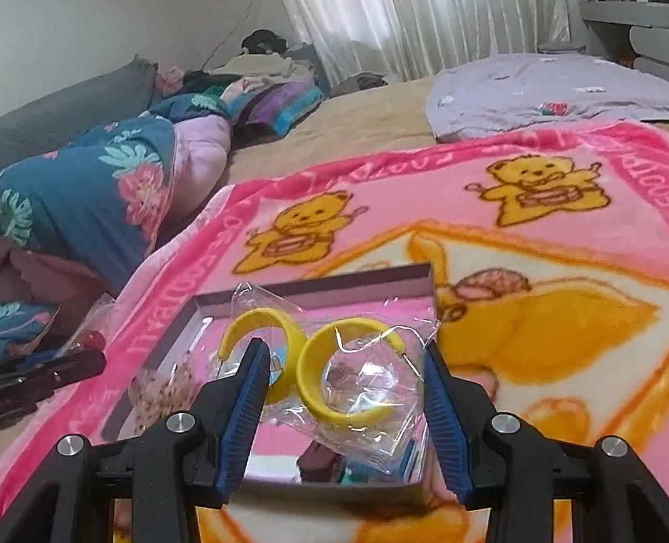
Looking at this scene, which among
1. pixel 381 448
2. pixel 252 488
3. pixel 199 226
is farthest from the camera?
pixel 199 226

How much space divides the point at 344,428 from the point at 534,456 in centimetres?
6.7

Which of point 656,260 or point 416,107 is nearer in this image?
point 656,260

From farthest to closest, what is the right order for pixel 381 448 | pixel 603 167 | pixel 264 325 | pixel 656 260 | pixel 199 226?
pixel 199 226 → pixel 603 167 → pixel 656 260 → pixel 264 325 → pixel 381 448

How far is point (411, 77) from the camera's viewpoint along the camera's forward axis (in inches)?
95.27

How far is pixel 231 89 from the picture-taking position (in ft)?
5.893

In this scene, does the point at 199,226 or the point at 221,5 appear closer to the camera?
the point at 199,226

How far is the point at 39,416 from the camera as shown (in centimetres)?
39.3

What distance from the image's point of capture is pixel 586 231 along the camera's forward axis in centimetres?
37.2

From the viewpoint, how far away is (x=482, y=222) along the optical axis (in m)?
0.461

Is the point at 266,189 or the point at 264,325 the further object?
the point at 266,189

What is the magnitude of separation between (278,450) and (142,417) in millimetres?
144

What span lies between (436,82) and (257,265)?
114.7cm

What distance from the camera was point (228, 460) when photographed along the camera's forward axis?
0.073m

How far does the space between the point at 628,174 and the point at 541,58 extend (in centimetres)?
118.4

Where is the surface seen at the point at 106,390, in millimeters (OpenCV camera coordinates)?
(-303, 161, 428)

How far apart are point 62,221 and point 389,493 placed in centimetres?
59.8

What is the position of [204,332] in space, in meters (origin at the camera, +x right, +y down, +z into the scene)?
(-0.165, 0.078, 0.464)

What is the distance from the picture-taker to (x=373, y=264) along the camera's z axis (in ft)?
1.530

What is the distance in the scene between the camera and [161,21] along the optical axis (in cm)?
211.9

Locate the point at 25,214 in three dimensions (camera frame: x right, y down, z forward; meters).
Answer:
(-0.499, -0.085, 0.464)

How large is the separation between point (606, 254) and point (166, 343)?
50.2 cm

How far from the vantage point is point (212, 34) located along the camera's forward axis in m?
2.417
